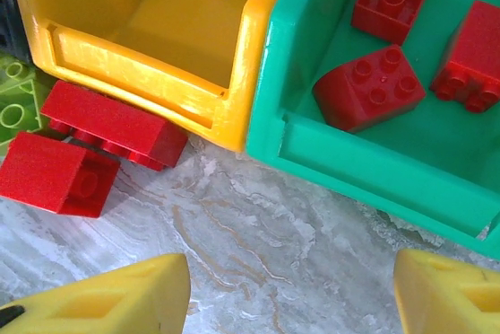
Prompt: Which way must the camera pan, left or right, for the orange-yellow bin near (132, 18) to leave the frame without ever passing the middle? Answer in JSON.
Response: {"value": "right"}

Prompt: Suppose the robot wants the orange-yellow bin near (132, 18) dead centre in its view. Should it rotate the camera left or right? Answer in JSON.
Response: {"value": "left"}

